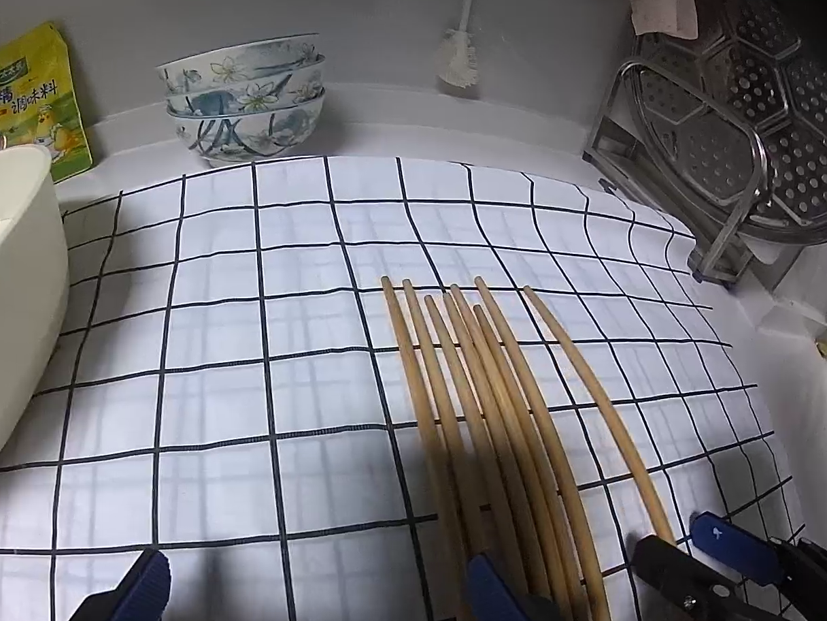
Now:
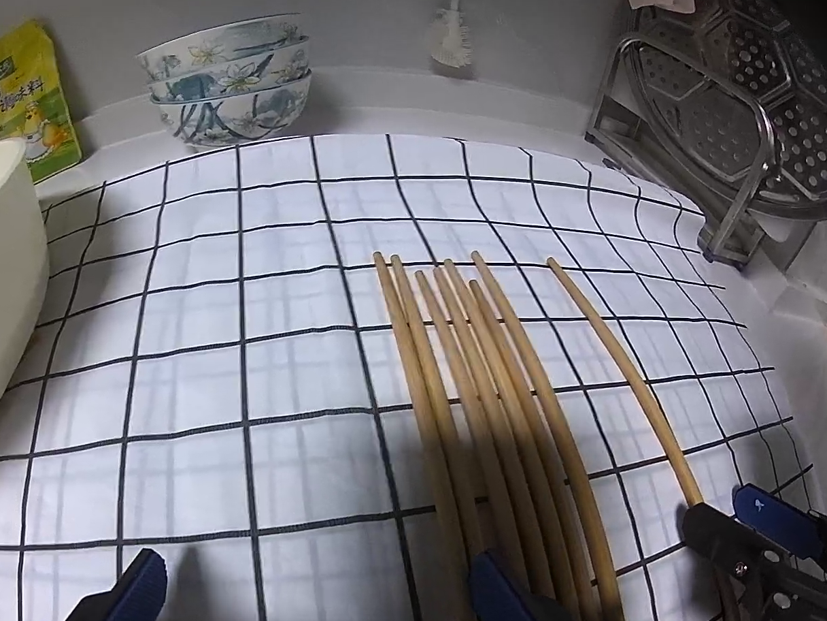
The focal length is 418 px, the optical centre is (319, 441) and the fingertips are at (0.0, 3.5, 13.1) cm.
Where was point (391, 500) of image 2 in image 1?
[405, 508]
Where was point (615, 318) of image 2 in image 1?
[606, 340]
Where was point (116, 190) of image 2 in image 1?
[133, 201]
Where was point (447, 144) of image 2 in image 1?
[454, 168]
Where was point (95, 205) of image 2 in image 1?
[112, 215]
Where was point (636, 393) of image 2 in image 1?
[606, 417]
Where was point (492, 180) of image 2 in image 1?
[495, 205]
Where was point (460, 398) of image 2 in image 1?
[465, 416]
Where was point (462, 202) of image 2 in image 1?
[466, 226]
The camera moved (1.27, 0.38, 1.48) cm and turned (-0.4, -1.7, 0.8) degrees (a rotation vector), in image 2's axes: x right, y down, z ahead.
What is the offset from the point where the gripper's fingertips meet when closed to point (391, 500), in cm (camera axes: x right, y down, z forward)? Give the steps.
In image 1: (405, 508)
Lens distortion: small
Corrected for the turn = (405, 508) rotated by (0.4, 1.7, -0.8) degrees = (419, 504)
Parallax in x = 419 - 391 = 28 px
Pixels from centre = 419 - 319 = 100 px
Depth = (focal length * move right - pixels from centre * move ahead) / parallax = (418 * 1.27 - 100 * 1.48) / 28 = (530.86 - 148) / 28 = 382.86 / 28 = 13.7 cm
Right of the camera = (x - centre x) * depth / focal length = (391 - 319) * 13.7 / 418 = 2.4 cm
Down from the camera = (y - centre y) * depth / focal length = (500 - 441) * 13.7 / 418 = 1.9 cm
Offset = (right, down, depth) - fingertips = (2.4, 1.9, 13.7) - (0.0, 3.5, 13.1) = (2.4, -1.6, 0.6) cm
Would closing now pinch that exact spot? maybe
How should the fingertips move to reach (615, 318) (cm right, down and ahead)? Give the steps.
In image 1: (606, 340)
Lens distortion: too large to triangulate
Depth by eye ~ 17.3 cm
Right of the camera ~ 15.6 cm
Down from the camera ~ -6.5 cm
Offset = (right, down, depth) - fingertips = (15.6, -6.5, 17.3) - (0.0, 3.5, 13.1) = (15.6, -10.0, 4.2) cm
Would closing now pinch that exact spot? no
